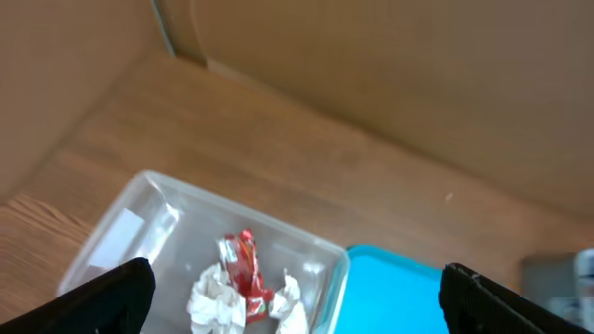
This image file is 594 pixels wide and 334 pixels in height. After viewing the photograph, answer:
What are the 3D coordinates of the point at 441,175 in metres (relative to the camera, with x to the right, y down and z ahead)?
(0.276, 0.015, 0.578)

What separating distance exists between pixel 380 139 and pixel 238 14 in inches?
13.73

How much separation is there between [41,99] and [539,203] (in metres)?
0.90

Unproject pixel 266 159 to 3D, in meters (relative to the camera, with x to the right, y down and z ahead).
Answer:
(-0.059, -0.017, 0.567)

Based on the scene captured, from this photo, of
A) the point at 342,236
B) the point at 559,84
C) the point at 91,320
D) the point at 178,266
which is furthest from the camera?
the point at 342,236

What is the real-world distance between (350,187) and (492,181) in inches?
10.93

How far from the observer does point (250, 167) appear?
556mm

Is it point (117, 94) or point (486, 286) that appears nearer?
point (486, 286)

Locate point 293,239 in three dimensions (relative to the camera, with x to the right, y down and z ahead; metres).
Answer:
(-0.006, 0.103, 0.431)

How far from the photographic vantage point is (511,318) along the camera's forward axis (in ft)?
0.21

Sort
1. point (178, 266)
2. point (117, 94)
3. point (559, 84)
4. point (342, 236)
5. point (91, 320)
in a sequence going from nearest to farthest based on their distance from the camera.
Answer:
point (91, 320), point (559, 84), point (178, 266), point (342, 236), point (117, 94)

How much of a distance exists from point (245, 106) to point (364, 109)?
9.37 inches

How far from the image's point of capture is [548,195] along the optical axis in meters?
0.54

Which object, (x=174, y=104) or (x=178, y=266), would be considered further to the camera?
(x=174, y=104)

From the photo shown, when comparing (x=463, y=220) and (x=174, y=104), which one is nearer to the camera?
(x=463, y=220)

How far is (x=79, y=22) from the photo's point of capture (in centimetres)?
49.6

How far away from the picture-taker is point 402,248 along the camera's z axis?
509mm

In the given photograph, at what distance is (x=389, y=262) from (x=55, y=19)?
25.45 inches

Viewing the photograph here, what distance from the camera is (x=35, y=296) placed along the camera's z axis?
0.43 meters

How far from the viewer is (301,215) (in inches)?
20.53

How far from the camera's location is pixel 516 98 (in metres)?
0.41

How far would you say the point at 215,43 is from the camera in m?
0.60

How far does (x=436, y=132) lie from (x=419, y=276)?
24.7cm
